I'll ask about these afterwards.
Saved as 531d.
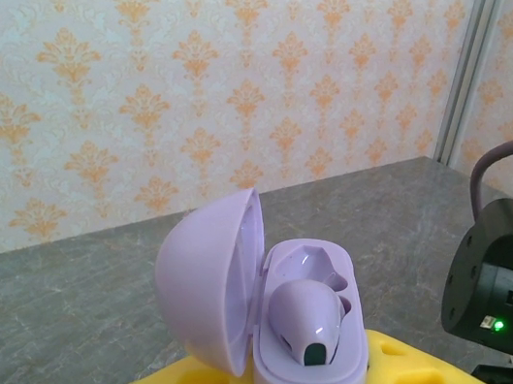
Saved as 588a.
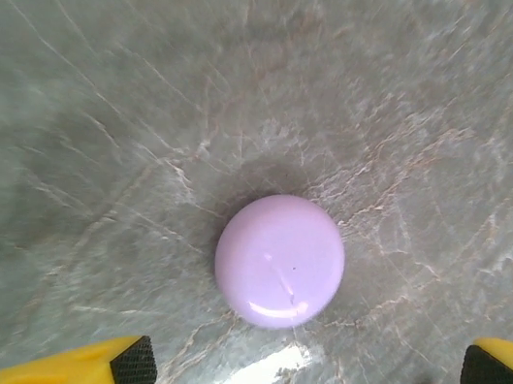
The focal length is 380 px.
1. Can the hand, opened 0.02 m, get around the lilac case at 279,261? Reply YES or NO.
NO
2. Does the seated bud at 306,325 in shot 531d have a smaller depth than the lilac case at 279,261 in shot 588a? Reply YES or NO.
YES
